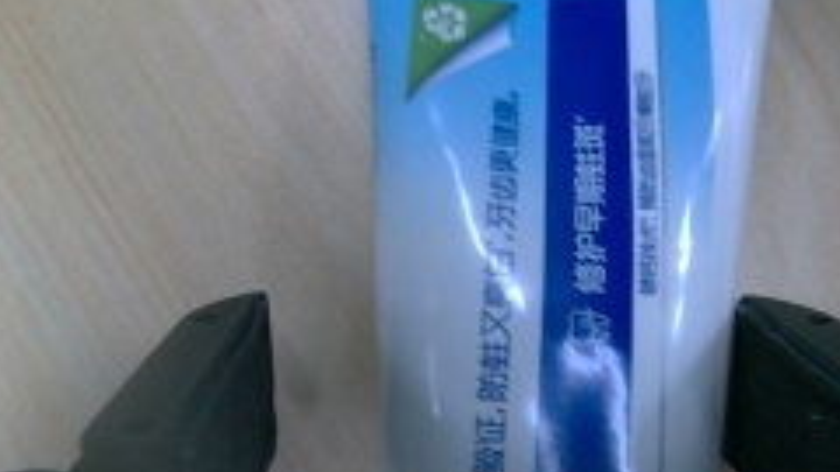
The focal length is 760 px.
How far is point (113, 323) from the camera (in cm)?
11.8
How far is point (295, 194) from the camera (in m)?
0.12
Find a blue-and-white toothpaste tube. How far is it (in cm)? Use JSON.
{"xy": [572, 22], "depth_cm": 10.3}
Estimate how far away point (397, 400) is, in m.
0.10
